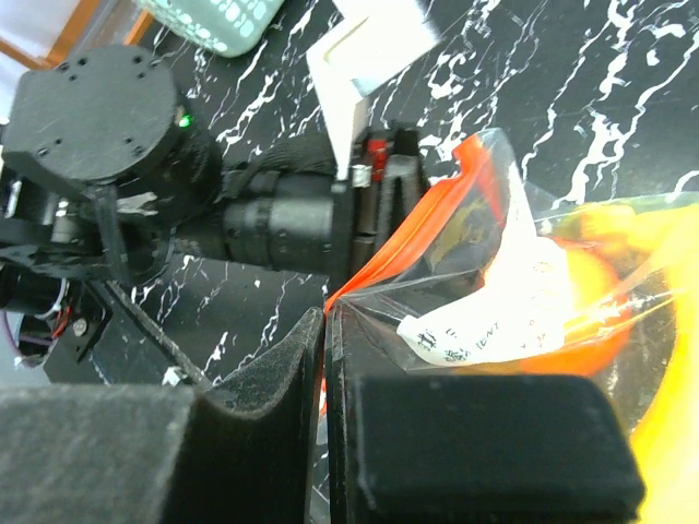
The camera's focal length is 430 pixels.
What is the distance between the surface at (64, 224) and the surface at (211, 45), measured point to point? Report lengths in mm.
It's about 318 millimeters.
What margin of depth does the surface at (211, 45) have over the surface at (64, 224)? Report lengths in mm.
by 237 millimeters
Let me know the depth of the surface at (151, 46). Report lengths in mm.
Approximately 565 millimeters.
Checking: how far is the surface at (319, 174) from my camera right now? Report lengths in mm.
Estimated at 215 millimeters.
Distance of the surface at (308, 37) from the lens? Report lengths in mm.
About 433 millimeters from the camera.
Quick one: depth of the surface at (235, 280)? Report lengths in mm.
Its depth is about 396 millimeters.
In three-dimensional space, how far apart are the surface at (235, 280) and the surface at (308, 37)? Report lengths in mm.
About 255 millimeters apart.
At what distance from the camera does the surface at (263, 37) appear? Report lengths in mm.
Around 464 millimeters.
